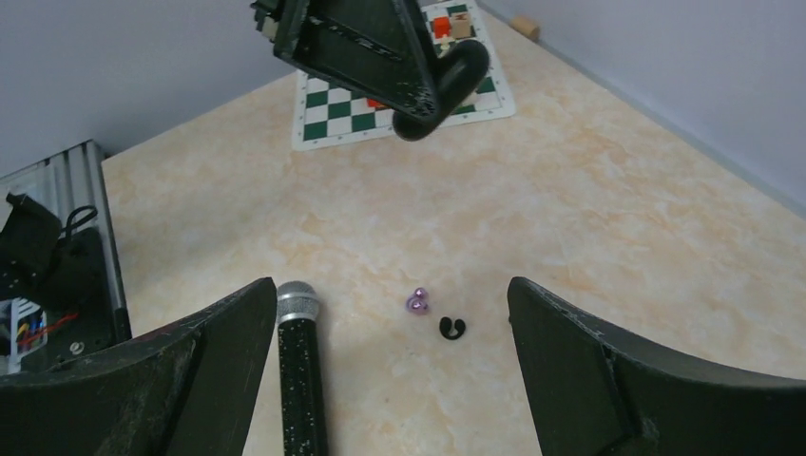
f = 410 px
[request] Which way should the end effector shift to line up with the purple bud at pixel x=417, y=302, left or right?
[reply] right
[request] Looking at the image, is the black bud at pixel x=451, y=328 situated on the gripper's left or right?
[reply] right
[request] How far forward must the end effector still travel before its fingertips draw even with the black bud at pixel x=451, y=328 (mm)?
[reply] roughly 118 mm
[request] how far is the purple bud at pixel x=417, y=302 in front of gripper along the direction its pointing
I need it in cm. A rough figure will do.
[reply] roughly 14 cm
